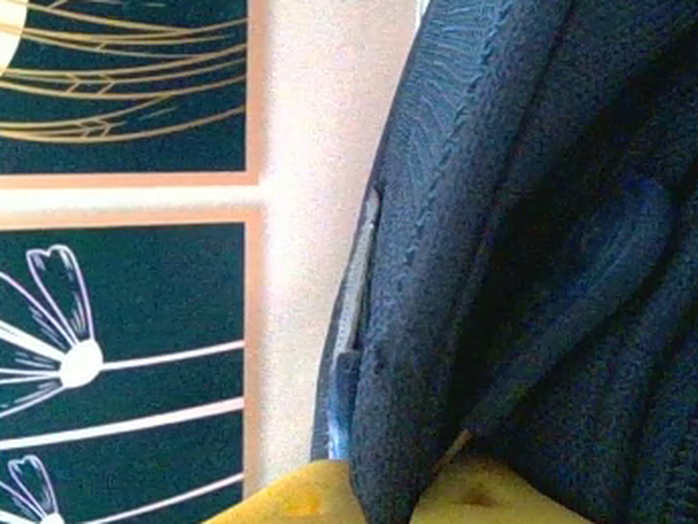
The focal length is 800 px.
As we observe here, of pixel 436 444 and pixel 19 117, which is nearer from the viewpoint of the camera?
pixel 436 444

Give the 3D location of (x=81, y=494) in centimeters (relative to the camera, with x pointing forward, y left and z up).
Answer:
(68.3, 22.4, -19.5)

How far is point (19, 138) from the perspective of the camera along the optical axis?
1.954 ft

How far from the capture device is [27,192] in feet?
1.992

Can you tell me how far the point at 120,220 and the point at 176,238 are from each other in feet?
0.154

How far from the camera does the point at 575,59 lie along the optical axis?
76 mm

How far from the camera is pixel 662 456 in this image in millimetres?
83

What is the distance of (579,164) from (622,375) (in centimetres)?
2.2

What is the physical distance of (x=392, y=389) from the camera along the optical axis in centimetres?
8.0

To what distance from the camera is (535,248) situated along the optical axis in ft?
0.282

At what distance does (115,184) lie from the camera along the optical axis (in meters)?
0.626

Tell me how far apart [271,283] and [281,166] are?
101 mm

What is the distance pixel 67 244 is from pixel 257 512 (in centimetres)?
58.8

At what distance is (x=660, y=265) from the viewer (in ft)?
0.270

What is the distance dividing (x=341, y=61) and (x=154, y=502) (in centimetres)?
41.2

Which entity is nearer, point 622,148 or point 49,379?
point 622,148

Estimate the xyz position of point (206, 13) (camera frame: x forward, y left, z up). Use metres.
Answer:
(0.612, 0.111, 0.194)

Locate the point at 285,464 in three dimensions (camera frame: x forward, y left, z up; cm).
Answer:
(73.3, 5.7, -18.2)

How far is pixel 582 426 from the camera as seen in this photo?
0.085 metres

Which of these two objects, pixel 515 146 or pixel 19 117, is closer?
pixel 515 146
